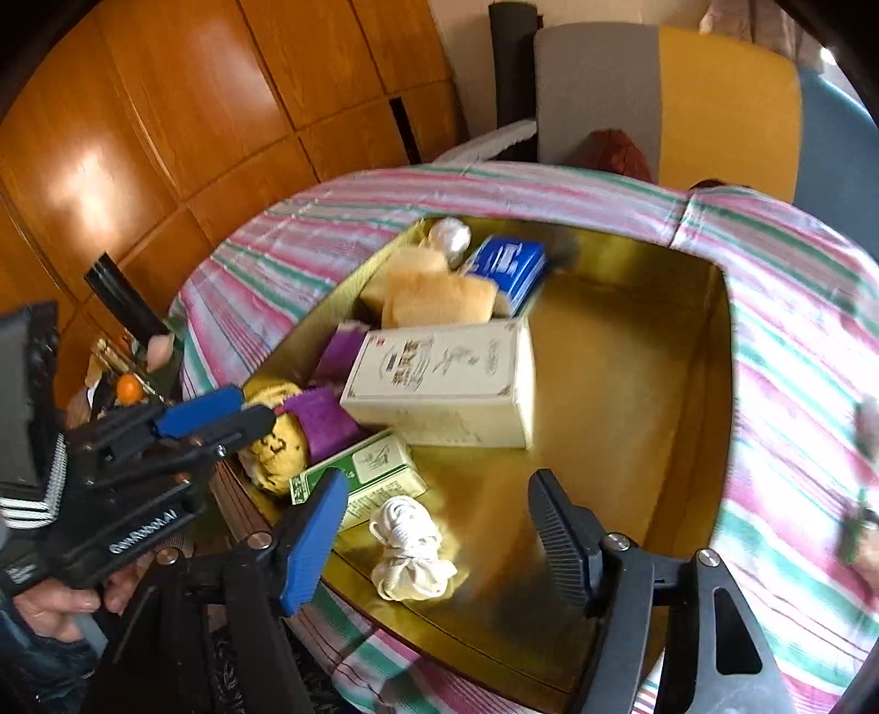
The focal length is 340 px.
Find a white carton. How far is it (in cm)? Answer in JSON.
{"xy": [445, 382], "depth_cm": 15.8}
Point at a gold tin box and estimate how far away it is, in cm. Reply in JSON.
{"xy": [621, 396], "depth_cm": 18.7}
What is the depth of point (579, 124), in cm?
65.4
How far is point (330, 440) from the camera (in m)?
0.185
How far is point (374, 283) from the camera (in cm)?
26.3
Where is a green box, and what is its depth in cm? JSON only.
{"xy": [363, 467], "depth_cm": 16.7}
